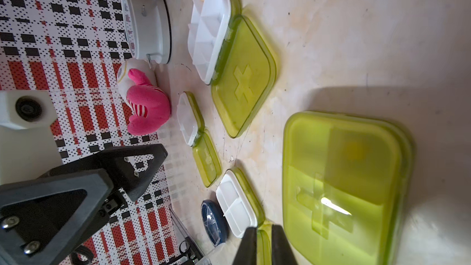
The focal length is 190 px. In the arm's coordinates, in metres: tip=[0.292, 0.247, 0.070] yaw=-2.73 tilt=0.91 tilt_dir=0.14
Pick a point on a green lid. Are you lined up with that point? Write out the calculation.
Green lid: at (347, 163)
Where the gripper would land if lowered vertically: (310, 210)
Gap right in the image ~ 0.020 m
Gap up in the image ~ 0.037 m
Image right, in the arm's axes = (cos(yaw), sin(yaw)) = (cos(-2.73), sin(-2.73)) = (-0.916, -0.400)
Image up, in the arm's axes = (-sin(yaw), cos(yaw)) = (0.400, -0.916)
Move = gap right * image right + gap up * image up = 0.020 * (-0.916, -0.400) + 0.037 * (0.400, -0.916) = (-0.004, -0.042) m
Goal = tip + move = (0.292, 0.247) + (-0.004, -0.042) = (0.288, 0.205) m
Length of the move = sqrt((-0.004)**2 + (-0.042)**2) = 0.042 m
Lined up (within 0.02 m)? 0.042 >= 0.02, so no
